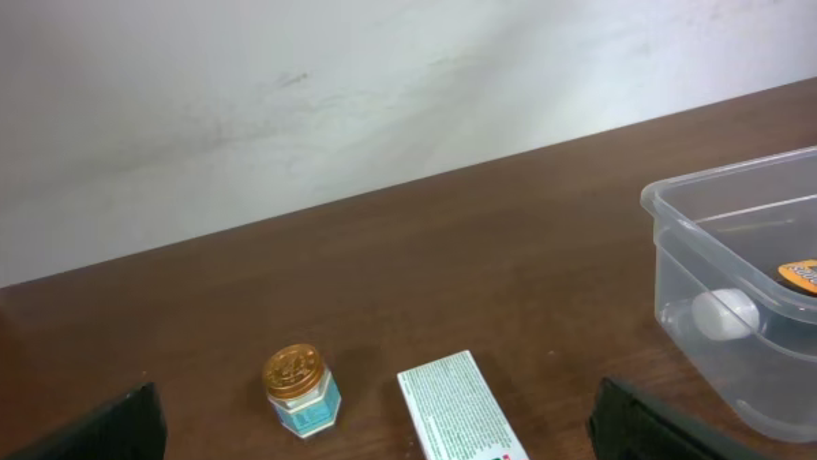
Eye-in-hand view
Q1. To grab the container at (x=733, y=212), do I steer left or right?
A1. right

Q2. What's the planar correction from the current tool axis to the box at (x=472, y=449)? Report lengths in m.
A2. right by 0.05 metres; down by 0.12 metres

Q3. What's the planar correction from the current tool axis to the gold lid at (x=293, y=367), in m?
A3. left by 0.06 metres; down by 0.12 metres

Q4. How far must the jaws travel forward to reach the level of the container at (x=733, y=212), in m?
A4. 0.19 metres

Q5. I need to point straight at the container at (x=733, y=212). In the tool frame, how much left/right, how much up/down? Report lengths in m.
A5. right by 0.22 metres; down by 0.03 metres

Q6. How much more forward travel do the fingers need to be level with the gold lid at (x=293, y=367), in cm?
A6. 15 centimetres

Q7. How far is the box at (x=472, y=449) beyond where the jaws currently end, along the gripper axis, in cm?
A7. 9 centimetres

